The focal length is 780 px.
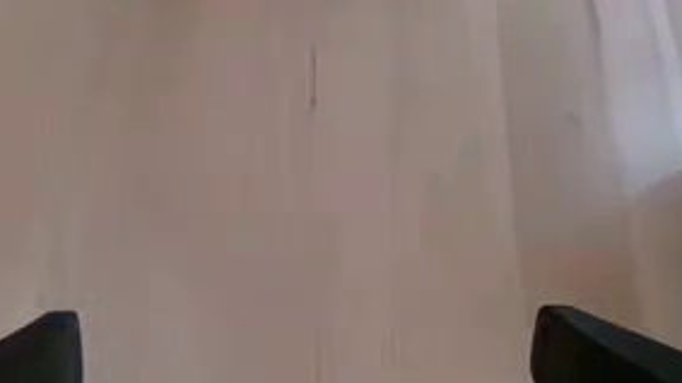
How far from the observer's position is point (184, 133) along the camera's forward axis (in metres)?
0.213

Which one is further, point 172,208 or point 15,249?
point 172,208

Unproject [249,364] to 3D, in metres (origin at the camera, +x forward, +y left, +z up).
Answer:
(0.191, 0.023, -0.042)

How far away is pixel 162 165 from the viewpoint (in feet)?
0.671

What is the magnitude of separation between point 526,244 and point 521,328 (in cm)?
3.0

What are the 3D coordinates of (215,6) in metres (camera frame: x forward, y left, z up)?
(0.240, 0.039, 0.056)

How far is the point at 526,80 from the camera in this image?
0.297m

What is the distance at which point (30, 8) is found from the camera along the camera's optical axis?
206 millimetres

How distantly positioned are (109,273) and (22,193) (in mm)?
28

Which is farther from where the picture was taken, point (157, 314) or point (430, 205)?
point (430, 205)

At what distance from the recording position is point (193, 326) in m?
0.188

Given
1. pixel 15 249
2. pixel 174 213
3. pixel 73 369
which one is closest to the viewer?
pixel 73 369

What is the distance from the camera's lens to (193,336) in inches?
7.36

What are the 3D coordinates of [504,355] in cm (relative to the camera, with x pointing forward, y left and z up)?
(23.2, -4.6, -4.7)

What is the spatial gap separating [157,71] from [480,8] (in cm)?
13.7

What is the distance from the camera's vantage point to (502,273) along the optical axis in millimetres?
247

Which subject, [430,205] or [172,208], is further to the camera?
[430,205]

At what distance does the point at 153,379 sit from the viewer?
17.7 centimetres

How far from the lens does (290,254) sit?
0.212 m

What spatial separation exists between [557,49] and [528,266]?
102mm

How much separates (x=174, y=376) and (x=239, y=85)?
0.090m

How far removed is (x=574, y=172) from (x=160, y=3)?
0.152 m

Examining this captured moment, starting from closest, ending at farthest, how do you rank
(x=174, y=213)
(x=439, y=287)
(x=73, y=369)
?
(x=73, y=369), (x=174, y=213), (x=439, y=287)
